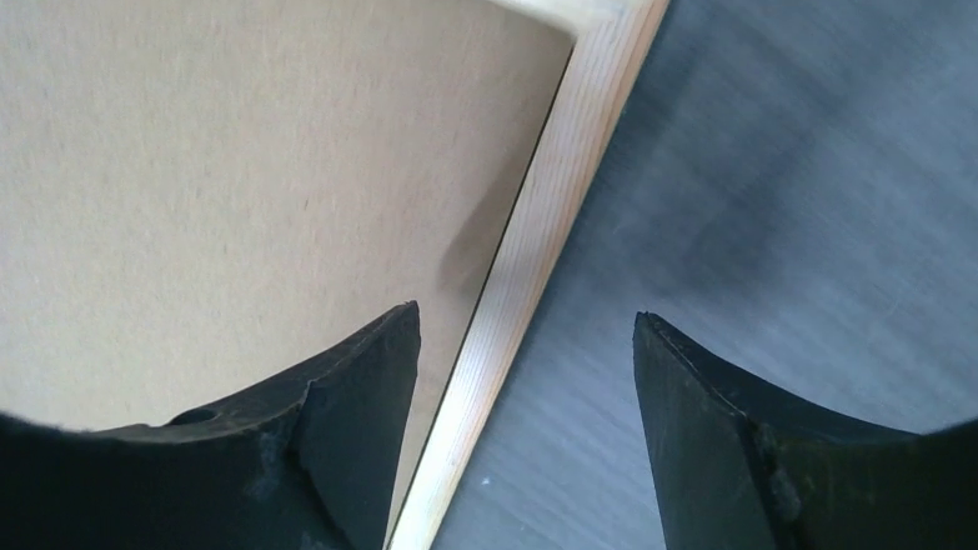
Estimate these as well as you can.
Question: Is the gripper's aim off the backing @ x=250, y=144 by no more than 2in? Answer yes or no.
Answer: no

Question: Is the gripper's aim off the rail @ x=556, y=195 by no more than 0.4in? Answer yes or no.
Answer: no

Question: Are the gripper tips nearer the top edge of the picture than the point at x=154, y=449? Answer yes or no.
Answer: Yes.

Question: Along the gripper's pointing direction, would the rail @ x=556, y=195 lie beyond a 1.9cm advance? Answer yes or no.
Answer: yes

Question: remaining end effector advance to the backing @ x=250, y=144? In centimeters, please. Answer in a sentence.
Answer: Measured along the approach axis, the fingertips are short of the backing @ x=250, y=144 by 5.5cm.

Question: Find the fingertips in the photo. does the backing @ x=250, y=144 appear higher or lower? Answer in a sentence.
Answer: The backing @ x=250, y=144 is higher in the photo.

